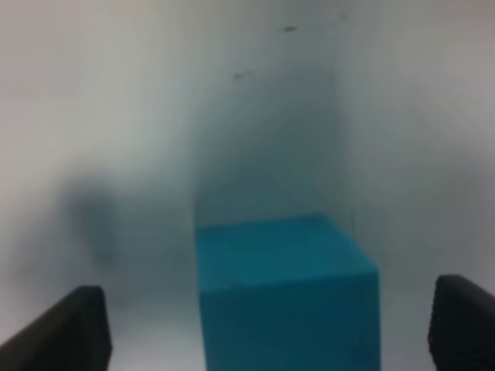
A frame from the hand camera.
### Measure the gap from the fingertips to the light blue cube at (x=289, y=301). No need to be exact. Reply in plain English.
Straight-line range from the fingertips to the light blue cube at (x=289, y=301): 1 in.

